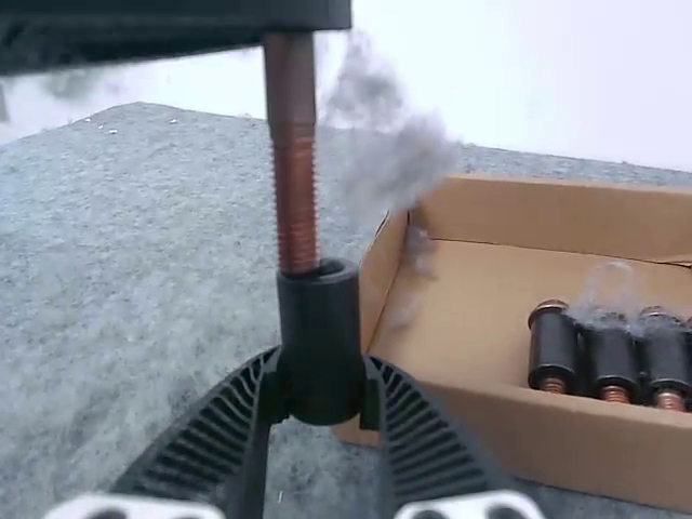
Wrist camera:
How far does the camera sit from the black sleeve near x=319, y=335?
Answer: 4.1 in.
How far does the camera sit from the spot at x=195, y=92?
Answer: 21.9 in.
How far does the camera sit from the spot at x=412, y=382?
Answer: 4.1 in.
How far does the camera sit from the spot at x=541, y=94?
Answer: 15.1 in.
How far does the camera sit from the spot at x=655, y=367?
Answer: 7.0 in.
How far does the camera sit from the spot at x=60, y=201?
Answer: 14.7 in.
